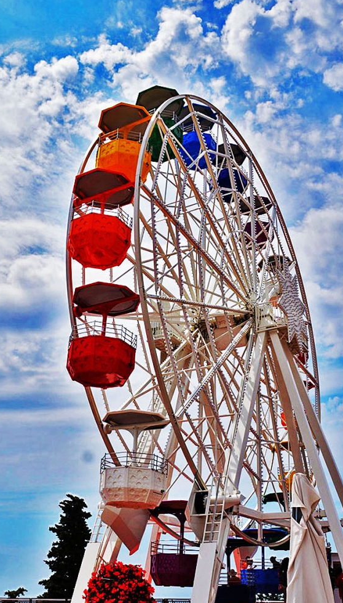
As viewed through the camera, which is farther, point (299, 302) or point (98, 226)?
point (299, 302)

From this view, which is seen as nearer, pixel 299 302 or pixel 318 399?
pixel 299 302

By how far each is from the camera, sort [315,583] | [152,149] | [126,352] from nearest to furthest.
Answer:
1. [315,583]
2. [126,352]
3. [152,149]

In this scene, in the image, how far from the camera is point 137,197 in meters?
15.3

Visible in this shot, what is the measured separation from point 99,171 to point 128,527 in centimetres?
891

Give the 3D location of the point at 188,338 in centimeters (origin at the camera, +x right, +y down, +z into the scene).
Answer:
(48, 105, 1879)

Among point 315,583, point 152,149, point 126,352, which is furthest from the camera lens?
point 152,149

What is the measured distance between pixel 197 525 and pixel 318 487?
16.2 feet

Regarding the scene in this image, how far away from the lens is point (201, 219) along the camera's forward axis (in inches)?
755

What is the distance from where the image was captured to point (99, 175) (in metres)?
17.0

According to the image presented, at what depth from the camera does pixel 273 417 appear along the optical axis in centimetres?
2362

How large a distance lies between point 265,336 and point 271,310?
970mm

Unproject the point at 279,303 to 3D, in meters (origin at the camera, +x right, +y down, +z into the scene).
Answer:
(3.42, 0.07, 21.06)

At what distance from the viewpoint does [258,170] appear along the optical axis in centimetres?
2500

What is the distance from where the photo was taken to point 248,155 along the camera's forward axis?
24.3 metres

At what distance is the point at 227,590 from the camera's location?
1858 cm

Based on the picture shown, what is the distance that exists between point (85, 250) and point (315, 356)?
521 inches

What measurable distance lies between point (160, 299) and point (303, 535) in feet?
28.1

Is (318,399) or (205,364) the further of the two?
(318,399)

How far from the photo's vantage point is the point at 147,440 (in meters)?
19.6

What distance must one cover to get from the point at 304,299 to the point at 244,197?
5.59 metres

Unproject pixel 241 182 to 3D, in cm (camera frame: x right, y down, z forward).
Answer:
(244, -416, 2348)

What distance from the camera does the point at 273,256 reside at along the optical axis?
24650 millimetres
